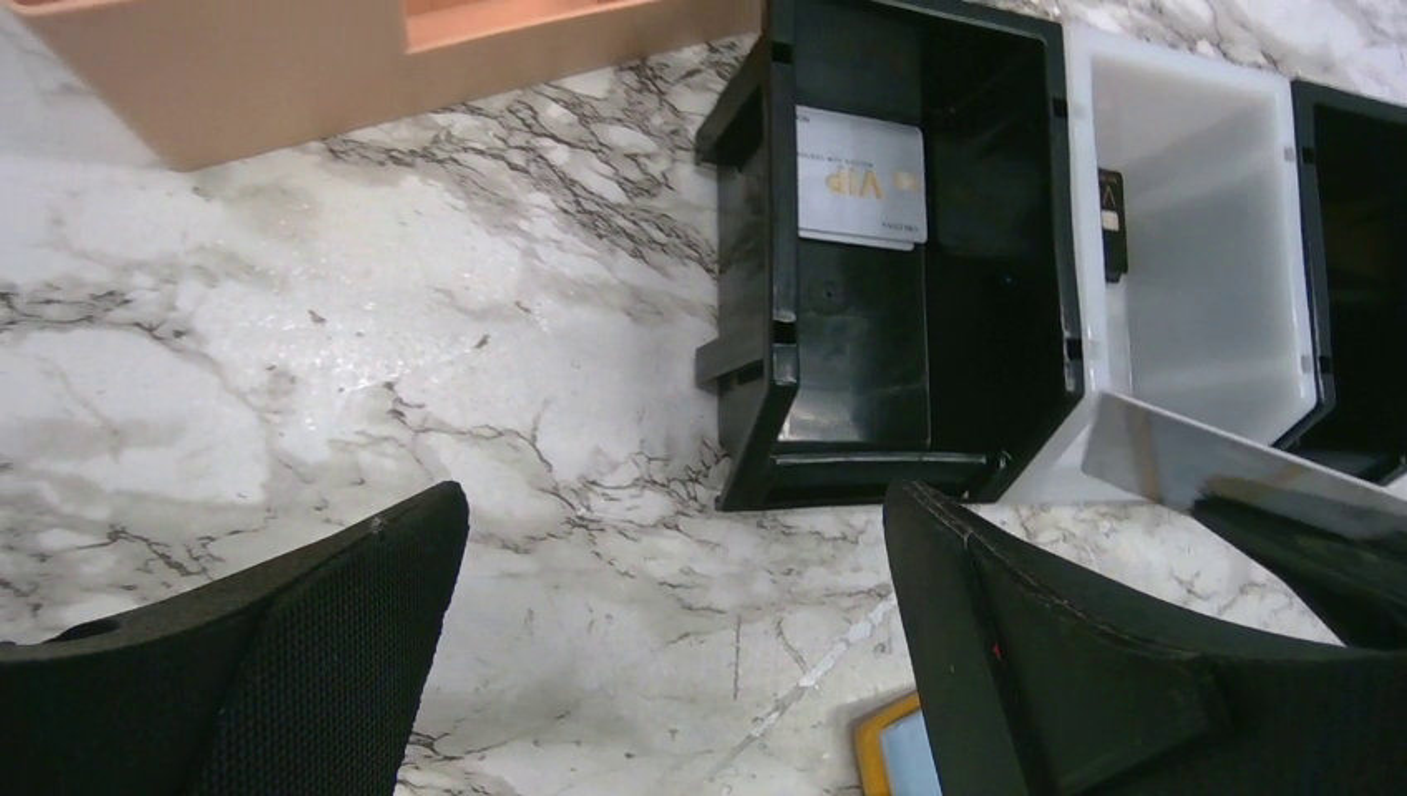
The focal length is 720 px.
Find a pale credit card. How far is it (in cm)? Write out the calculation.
Position in the image: (861, 206)
Endpoints: (861, 116), (861, 244)
Apparent span = 244 − 116 = 128 px
Actual span ≈ 5.7 cm
Distance = focal length × actual span / apparent span = 720 × 5.7 / 128 = 32.1 cm
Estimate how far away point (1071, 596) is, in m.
0.09
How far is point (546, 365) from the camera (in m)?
0.27
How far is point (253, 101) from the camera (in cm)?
21.7
